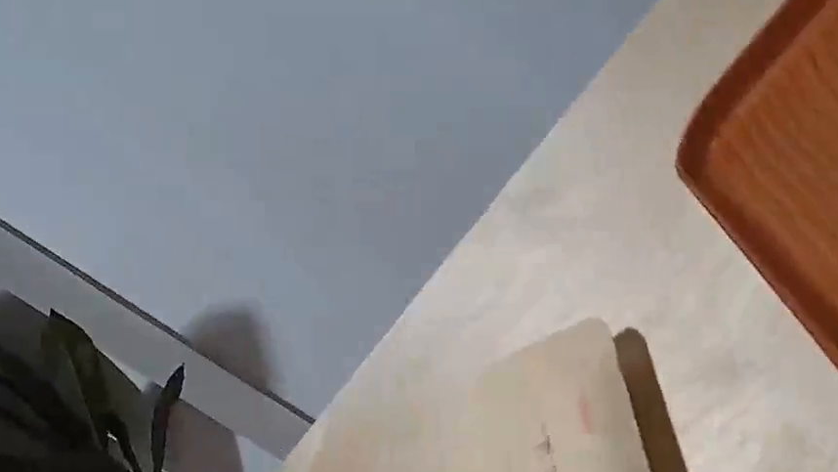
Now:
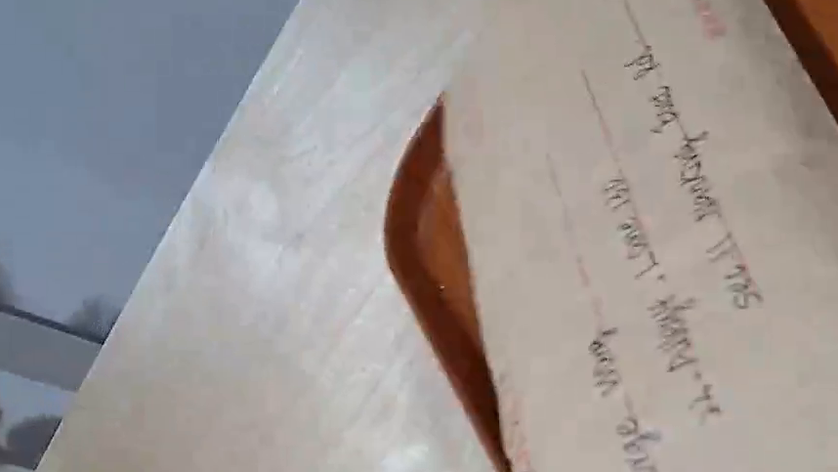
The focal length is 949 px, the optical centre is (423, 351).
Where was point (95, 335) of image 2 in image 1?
hidden
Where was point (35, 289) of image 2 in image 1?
[299, 385]
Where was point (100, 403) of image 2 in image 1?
[374, 374]
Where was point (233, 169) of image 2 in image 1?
[536, 176]
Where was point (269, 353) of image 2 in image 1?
[548, 290]
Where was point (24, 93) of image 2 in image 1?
[331, 202]
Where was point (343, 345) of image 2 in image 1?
[622, 263]
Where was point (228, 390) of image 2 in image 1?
[503, 328]
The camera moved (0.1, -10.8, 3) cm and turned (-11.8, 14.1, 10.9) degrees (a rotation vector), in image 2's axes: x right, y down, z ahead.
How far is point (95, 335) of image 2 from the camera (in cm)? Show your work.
Match in image 1: hidden, so can't triangulate
Depth ≈ 176.6 cm
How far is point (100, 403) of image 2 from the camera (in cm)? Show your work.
Match in image 1: (374, 374)
Lens distortion: small
Corrected for the turn = (374, 374) rotated by (11.8, -14.1, -10.9) degrees = (116, 206)
Shift in y = 206 - 403 = -197 px
Pixels from centre = 206 - 351 = -145 px
Depth = (focal length × move down - pixels from centre × move ahead) / shift = (949 × (-10.8) - (-145) × 3) / (-197) = (-10249.2 - (-435)) / (-197) = -9814.2 / (-197) = 49.8 cm
